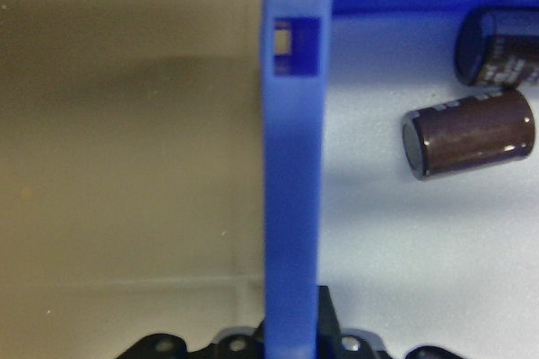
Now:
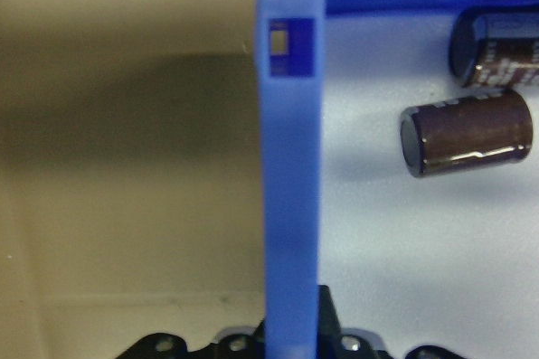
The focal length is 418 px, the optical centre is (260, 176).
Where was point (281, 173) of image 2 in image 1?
moved
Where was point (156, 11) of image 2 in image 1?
out of view
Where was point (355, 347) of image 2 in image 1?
on the gripper
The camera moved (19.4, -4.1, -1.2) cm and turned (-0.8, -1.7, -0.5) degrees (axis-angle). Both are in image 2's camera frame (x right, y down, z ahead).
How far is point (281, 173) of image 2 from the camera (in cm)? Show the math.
Same point in image 1: it moved, so can't triangulate
Depth ≈ 8.2 cm
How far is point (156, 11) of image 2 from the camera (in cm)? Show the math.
Same point in image 1: out of view, so can't triangulate
Depth ≈ 25.7 cm
